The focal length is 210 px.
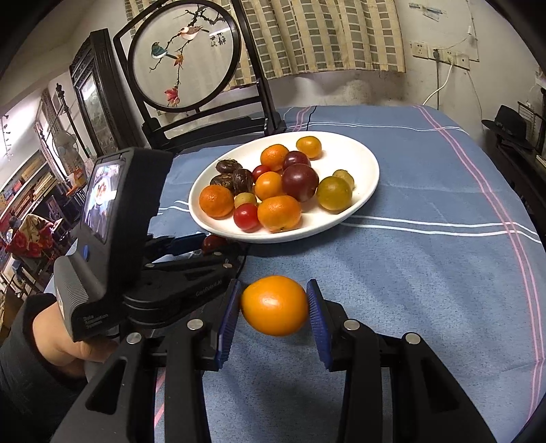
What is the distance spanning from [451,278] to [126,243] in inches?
9.59

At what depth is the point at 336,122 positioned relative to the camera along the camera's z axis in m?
0.431

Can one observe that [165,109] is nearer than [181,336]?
No

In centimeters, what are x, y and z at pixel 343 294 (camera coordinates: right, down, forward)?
(5.8, 5.3, 16.5)

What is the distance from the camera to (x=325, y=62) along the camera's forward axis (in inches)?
27.08

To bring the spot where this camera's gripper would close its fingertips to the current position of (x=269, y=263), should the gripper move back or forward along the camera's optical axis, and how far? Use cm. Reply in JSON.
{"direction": "forward", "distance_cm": 7.5}

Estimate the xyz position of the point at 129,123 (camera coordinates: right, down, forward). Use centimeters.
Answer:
(-112.0, -84.0, 117.2)

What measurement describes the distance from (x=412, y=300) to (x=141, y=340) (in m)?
0.182

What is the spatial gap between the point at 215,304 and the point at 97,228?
0.253 feet

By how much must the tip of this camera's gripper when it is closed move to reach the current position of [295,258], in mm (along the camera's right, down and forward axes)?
(19, -10, 73)

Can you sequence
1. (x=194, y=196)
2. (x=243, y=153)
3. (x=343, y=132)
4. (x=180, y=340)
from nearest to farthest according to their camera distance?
(x=180, y=340) → (x=194, y=196) → (x=243, y=153) → (x=343, y=132)

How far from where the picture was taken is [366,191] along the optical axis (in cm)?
19.8

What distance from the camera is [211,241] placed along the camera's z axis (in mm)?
211

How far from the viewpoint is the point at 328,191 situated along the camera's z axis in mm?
205

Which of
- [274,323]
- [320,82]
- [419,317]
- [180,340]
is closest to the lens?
[180,340]

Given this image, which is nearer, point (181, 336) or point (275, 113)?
point (181, 336)

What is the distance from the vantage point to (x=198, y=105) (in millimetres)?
402

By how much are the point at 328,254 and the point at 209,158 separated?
372 mm

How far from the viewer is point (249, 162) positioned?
0.350m

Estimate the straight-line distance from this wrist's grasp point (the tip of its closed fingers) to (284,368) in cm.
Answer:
6.5

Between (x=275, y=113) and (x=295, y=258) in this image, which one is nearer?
(x=295, y=258)

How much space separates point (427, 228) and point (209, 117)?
132.0 centimetres

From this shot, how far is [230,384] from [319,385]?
6.7cm

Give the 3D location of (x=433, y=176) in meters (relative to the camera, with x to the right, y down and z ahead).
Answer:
(0.230, -0.080, 0.232)

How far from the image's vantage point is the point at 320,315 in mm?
84

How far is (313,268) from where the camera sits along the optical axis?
0.625ft

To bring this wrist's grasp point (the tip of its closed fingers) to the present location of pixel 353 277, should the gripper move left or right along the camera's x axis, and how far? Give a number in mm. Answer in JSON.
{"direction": "right", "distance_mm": 66}
